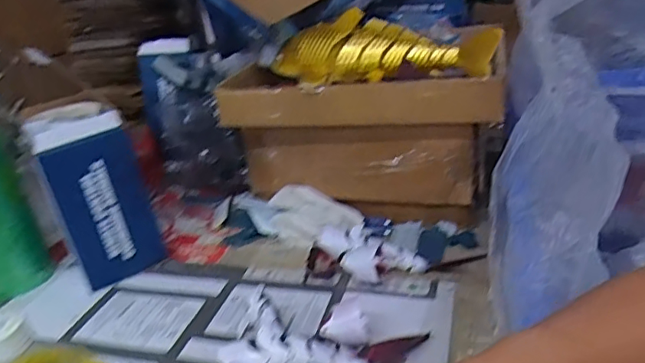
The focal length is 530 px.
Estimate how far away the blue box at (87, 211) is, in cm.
74.0
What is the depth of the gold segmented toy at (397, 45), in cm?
66.9
